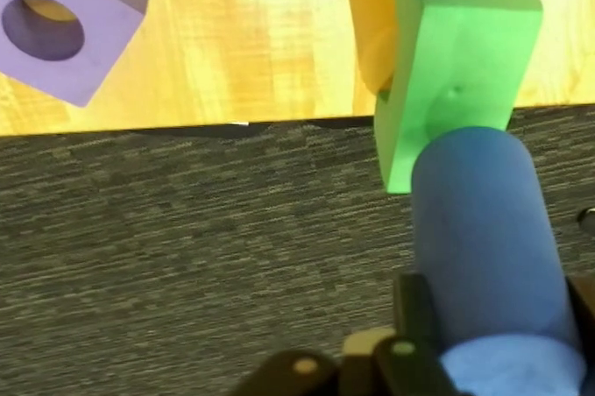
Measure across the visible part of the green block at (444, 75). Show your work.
Actual size: about 3.9 cm
Edges: (395, 68), (519, 88)
Size in the image = sqrt((519 - 395)^2 + (88 - 68)^2) = 126 px
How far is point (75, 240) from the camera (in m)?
2.22
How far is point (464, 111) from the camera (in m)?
0.21
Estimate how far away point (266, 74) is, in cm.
41.9
